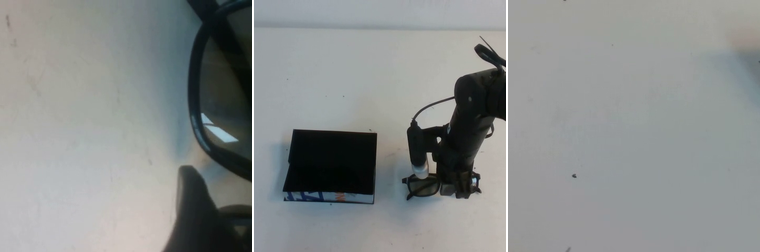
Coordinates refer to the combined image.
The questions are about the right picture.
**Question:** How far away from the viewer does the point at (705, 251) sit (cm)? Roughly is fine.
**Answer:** Somewhere near 24 centimetres.

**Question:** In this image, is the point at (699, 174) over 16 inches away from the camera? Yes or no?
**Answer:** no

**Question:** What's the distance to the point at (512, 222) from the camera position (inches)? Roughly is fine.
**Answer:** The camera is 10 inches from the point at (512, 222).

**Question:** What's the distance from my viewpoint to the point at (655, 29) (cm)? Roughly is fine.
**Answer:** I'd say 40 centimetres.

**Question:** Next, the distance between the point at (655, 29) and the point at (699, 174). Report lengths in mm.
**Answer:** Straight line: 159 millimetres.

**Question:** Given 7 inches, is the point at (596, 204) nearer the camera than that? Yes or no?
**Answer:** no

